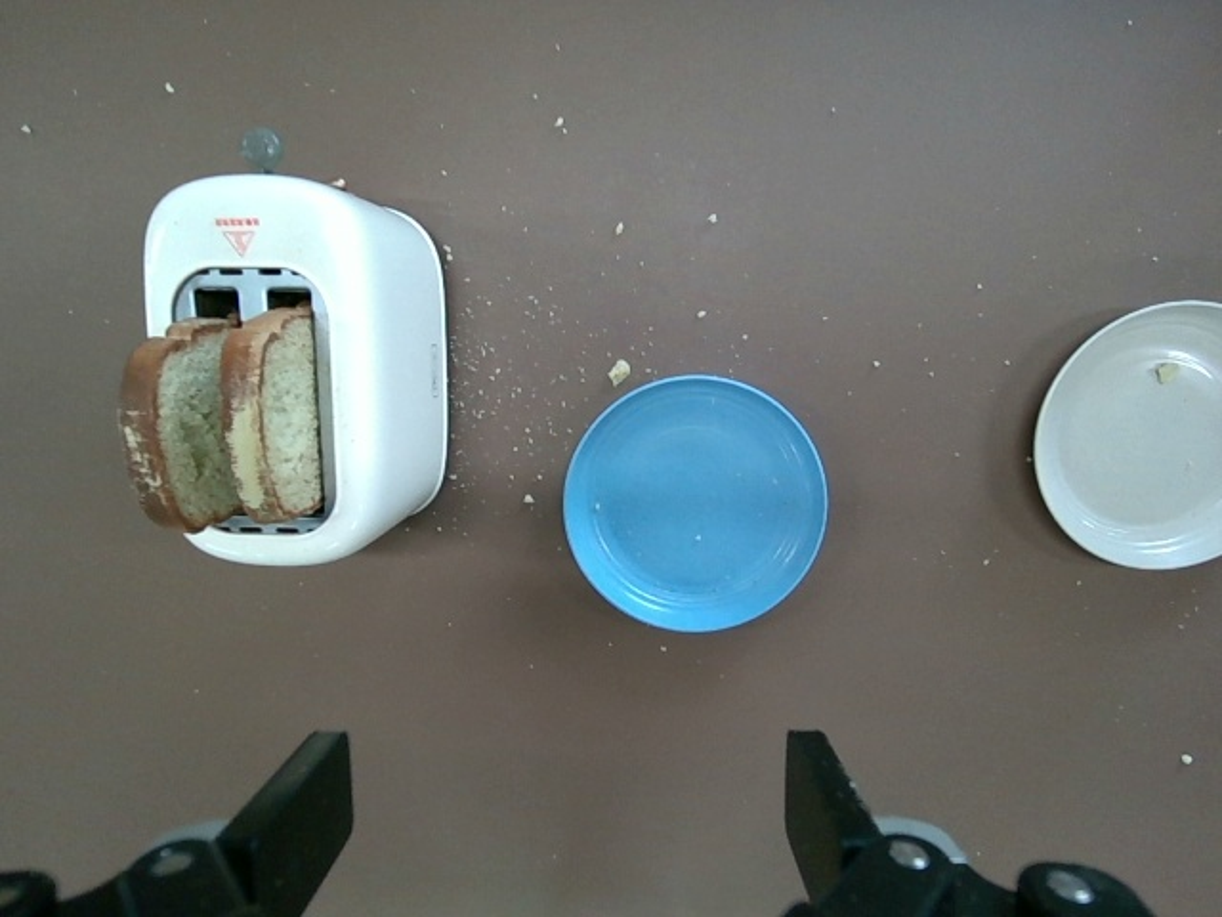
### Which vertical edge of the frame is the closest one to the white toaster, right or left?
1. left
2. right
1

### If you stood where the camera is, facing the same way, which way, right or left, would you turn your head to look straight at the white toaster?
1. right
2. left
2

